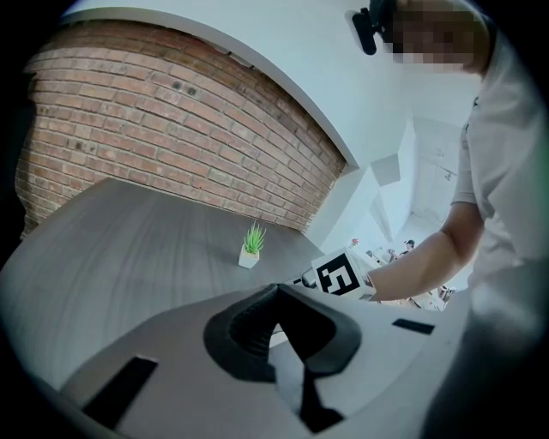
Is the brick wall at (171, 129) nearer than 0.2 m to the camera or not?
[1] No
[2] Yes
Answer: 1
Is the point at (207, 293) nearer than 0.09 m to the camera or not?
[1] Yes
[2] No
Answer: 2
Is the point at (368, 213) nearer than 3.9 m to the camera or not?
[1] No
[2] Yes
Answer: 2
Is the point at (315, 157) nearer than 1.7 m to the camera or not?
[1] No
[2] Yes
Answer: 2
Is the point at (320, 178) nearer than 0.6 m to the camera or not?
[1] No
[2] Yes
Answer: 1
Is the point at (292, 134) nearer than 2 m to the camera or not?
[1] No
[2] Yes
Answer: 2
